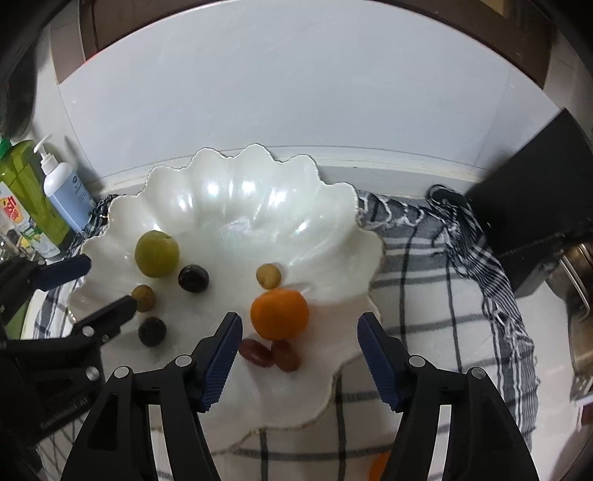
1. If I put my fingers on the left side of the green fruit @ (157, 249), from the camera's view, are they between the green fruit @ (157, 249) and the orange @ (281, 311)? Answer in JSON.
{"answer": "no"}
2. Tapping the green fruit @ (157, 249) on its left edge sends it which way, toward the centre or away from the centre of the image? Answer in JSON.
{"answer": "toward the centre"}
